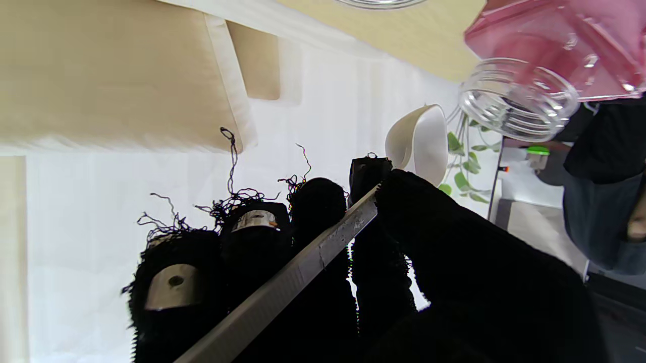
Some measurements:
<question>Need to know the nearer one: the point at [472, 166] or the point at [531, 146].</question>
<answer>The point at [472, 166].</answer>
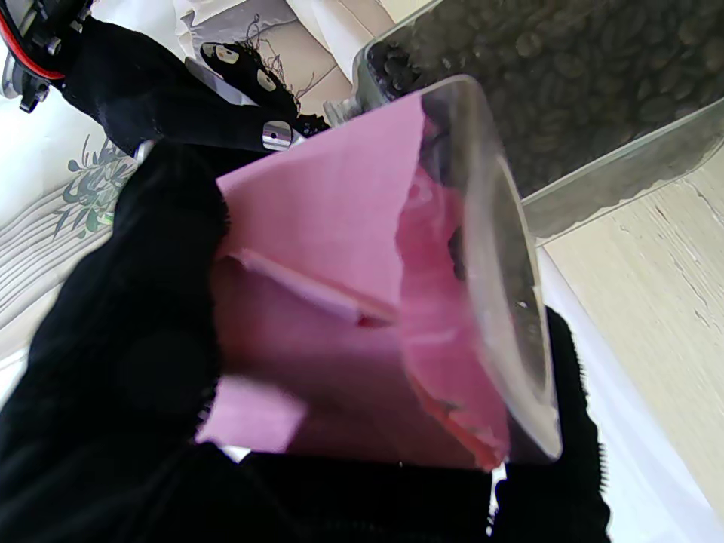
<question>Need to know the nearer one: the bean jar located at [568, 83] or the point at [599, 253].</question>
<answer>The bean jar located at [568, 83].</answer>
